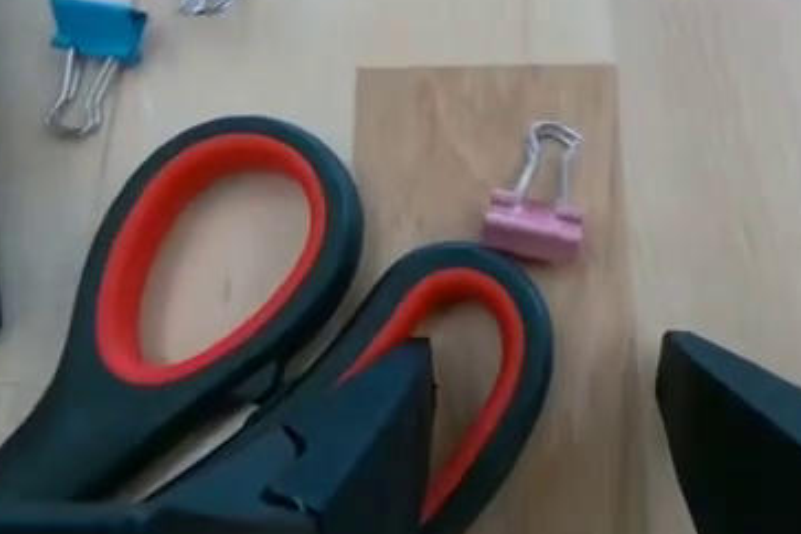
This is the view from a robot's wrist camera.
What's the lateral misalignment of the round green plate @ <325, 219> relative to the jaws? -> I can't answer that: there isn't a round green plate in the photo.
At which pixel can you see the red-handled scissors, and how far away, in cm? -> <248, 316>, 11.5 cm
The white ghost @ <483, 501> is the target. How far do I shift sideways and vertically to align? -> The camera can't see the white ghost from here.
